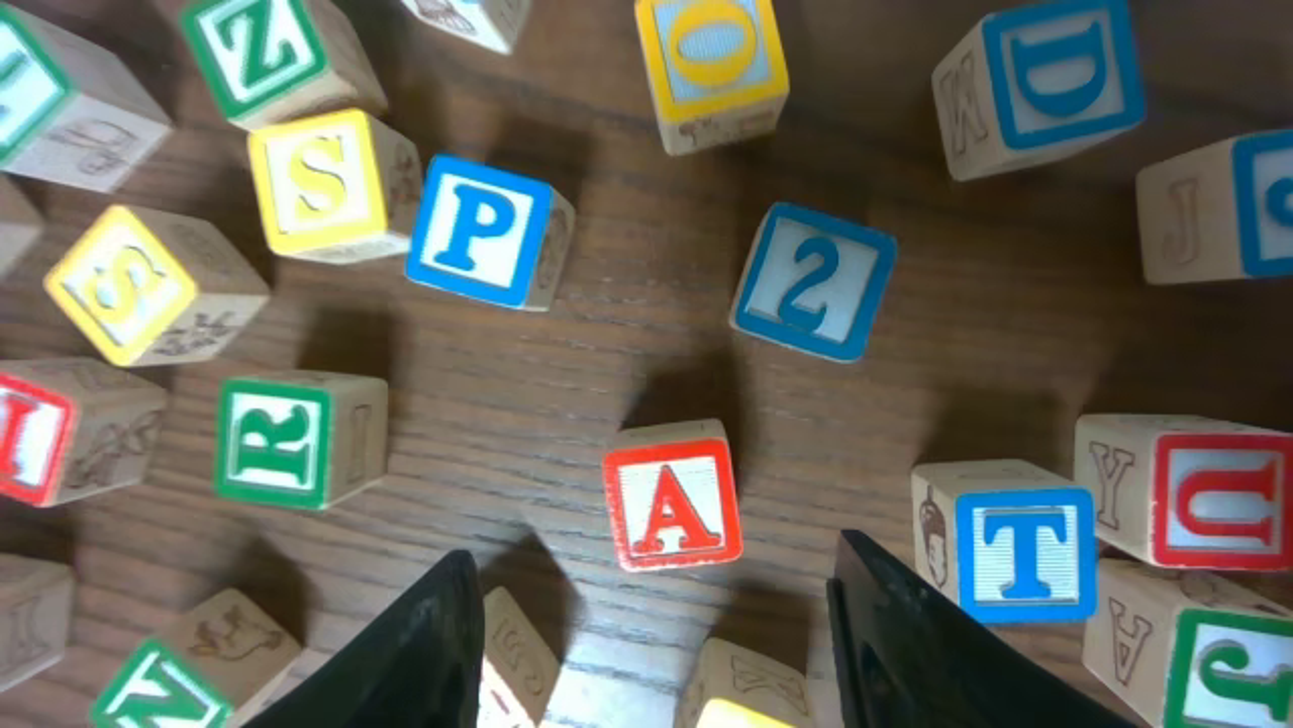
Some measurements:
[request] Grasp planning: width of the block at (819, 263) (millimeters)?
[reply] 30 millimeters
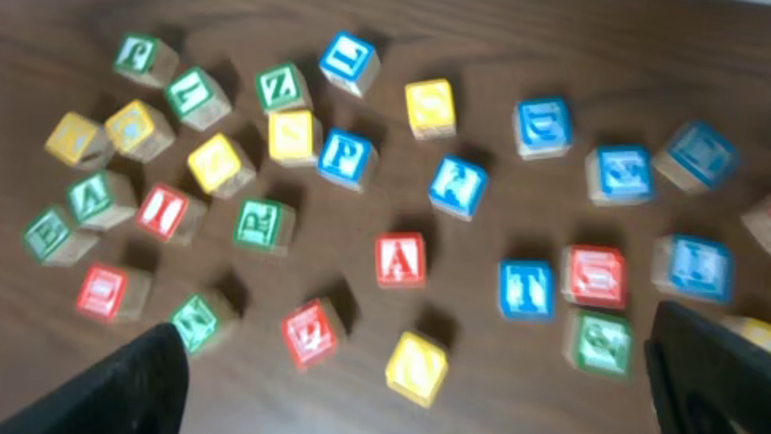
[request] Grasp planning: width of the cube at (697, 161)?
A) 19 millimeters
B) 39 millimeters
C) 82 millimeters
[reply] B)
